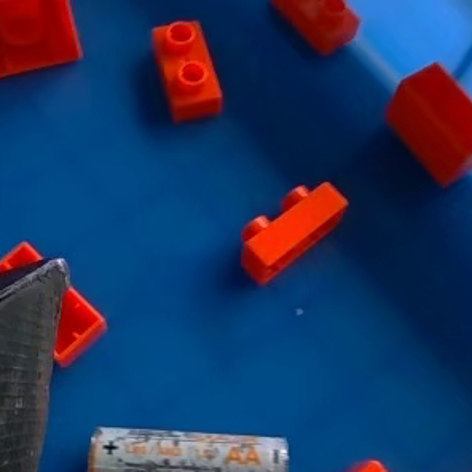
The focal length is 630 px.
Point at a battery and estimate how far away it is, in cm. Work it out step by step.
Location: (185, 461)
Opposite edges: (90, 455), (288, 466)
Size in the image = √((288 - 90)² + (466 - 455)²) = 198 px
True size ≈ 4.6 cm
Depth = focal length × true size / size in the image = 630 × 4.6 / 198 = 14.6 cm
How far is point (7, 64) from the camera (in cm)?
19.7
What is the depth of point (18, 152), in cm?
18.9
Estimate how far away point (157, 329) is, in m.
0.169
